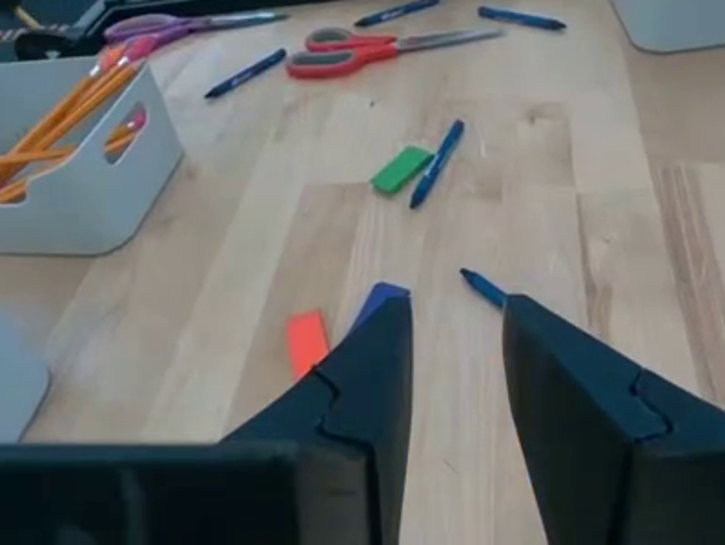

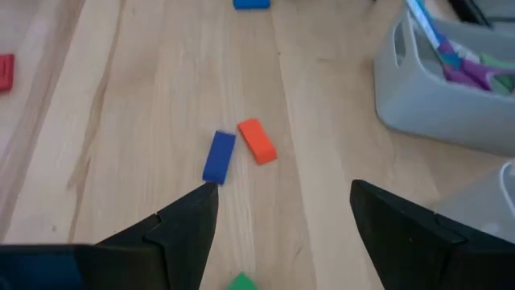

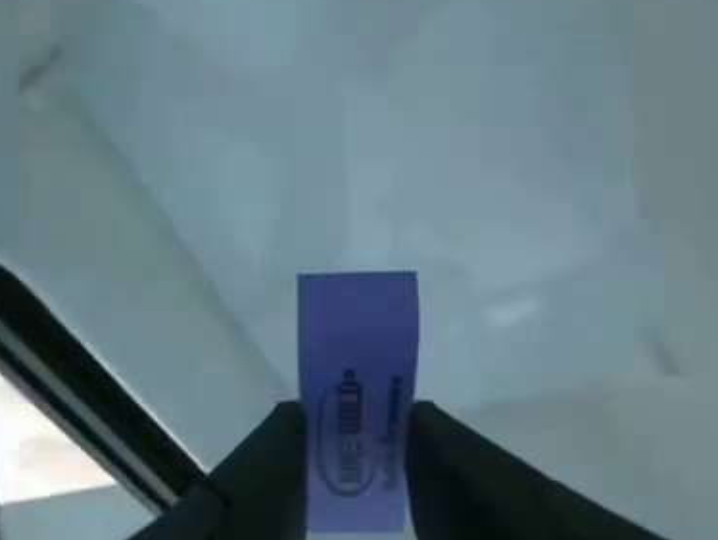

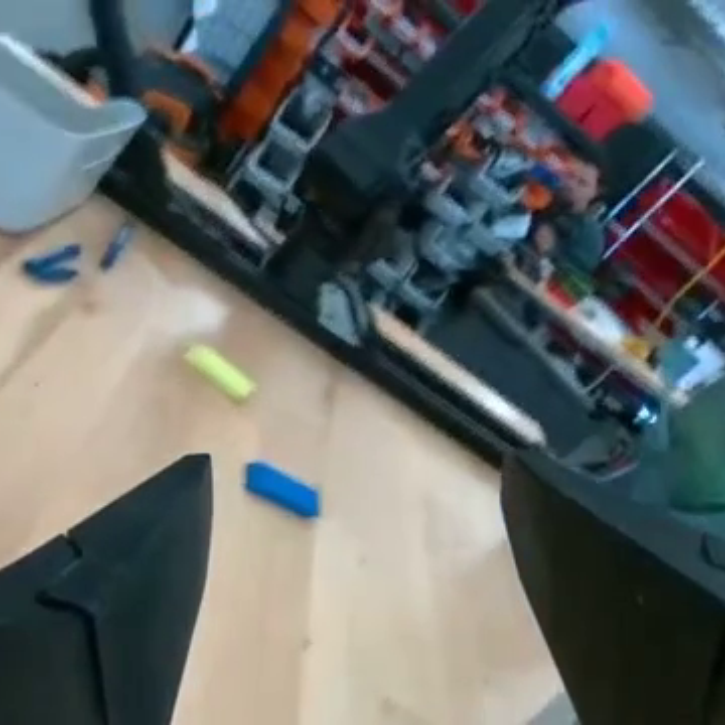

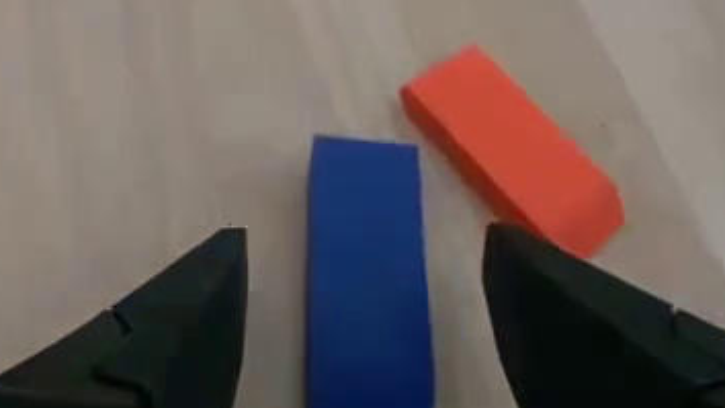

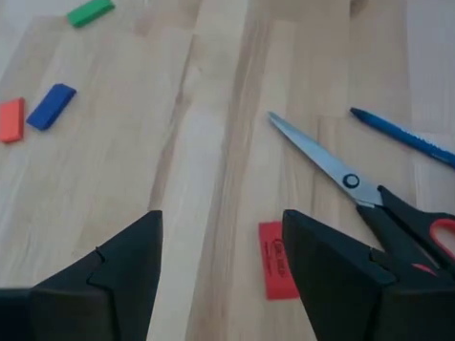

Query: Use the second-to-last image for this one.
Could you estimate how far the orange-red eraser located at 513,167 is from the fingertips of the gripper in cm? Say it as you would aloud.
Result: Four centimetres
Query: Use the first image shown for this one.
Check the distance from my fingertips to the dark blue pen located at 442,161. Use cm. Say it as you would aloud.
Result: Thirty-one centimetres
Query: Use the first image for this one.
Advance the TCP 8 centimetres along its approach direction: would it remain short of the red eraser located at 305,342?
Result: Yep
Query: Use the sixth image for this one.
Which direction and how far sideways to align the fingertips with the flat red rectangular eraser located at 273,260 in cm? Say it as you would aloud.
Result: Right: four centimetres
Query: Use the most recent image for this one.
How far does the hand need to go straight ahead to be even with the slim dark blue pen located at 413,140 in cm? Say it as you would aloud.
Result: Twelve centimetres
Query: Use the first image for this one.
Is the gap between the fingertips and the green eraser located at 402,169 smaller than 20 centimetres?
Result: Nope
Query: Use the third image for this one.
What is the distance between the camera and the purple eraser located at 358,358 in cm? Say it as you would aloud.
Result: Ten centimetres
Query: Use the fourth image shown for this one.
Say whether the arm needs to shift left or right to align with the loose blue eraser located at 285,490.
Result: Left
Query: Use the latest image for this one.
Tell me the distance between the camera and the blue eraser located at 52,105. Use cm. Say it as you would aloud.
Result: Twenty-eight centimetres
